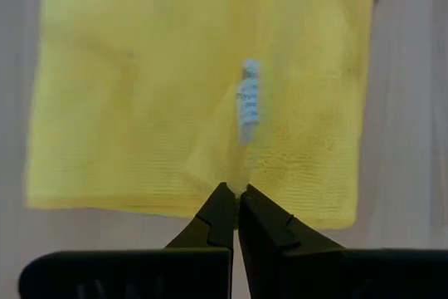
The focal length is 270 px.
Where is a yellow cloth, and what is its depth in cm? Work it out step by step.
Location: (135, 149)
Endpoints: (34, 92), (362, 115)
Size in pixels = sqrt((362 - 34)^2 + (115 - 92)^2) = 329 px
Real size ≈ 17.4 cm
Depth = focal length * real size / size in pixels = 270 * 17.4 / 329 = 14.3 cm
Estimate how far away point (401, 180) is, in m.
0.148
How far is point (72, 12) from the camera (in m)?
0.146
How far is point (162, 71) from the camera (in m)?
0.145
